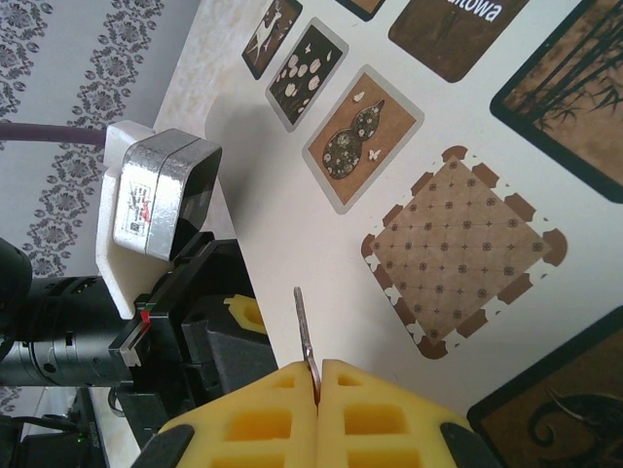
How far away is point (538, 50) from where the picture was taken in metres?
0.085

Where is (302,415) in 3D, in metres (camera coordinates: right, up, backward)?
(-0.002, -0.031, -0.066)

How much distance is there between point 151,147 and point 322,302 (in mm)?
82

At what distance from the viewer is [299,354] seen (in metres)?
0.121

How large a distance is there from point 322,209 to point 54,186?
0.657 meters

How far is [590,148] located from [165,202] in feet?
0.407

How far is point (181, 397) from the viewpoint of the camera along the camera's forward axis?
0.161 meters

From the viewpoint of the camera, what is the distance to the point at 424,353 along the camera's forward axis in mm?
89

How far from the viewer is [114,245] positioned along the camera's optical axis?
0.488 feet

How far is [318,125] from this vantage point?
138 millimetres

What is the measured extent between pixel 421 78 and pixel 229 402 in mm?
97

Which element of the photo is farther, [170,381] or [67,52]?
[67,52]

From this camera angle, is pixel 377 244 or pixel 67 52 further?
pixel 67 52

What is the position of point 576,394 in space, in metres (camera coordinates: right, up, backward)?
(0.047, -0.027, -0.067)

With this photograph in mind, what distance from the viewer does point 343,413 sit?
0.068 m

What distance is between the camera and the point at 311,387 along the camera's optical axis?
77mm

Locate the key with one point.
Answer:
(304, 327)
